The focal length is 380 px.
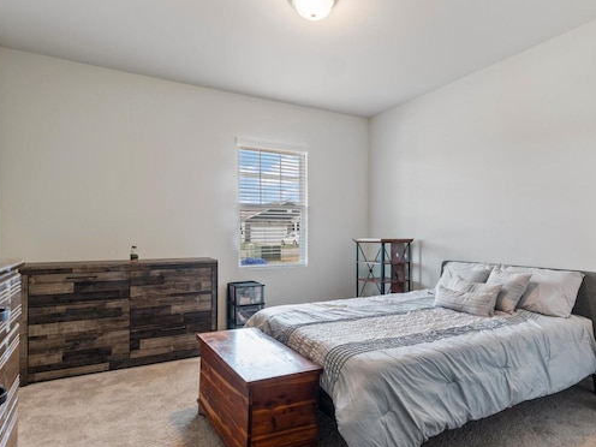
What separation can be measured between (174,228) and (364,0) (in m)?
2.89

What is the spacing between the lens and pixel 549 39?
10.3 ft

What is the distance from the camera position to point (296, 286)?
194 inches

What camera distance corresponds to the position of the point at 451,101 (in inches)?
162

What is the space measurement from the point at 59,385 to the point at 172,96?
116 inches

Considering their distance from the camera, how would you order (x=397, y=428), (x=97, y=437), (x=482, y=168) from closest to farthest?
1. (x=397, y=428)
2. (x=97, y=437)
3. (x=482, y=168)

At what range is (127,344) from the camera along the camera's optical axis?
3.58 metres

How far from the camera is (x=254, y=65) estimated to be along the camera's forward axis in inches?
151

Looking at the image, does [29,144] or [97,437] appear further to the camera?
[29,144]

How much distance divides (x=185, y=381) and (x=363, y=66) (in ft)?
10.8

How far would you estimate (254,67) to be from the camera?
3893 mm

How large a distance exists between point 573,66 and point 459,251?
193cm

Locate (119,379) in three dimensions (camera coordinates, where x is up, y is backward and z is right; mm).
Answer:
(-1311, -3309, -1489)

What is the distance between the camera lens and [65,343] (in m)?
3.41

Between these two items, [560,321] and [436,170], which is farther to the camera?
[436,170]

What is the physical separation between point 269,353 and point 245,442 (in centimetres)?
50

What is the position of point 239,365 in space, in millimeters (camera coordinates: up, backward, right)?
(-763, -2054, -307)

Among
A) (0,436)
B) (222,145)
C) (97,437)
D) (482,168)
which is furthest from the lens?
(222,145)

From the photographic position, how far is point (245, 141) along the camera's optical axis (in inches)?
183

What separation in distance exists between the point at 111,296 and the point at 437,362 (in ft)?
9.50

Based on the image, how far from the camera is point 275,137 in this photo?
483 centimetres

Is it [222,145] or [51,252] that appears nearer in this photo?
[51,252]

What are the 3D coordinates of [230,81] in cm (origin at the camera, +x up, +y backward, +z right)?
(153, -425, -72)
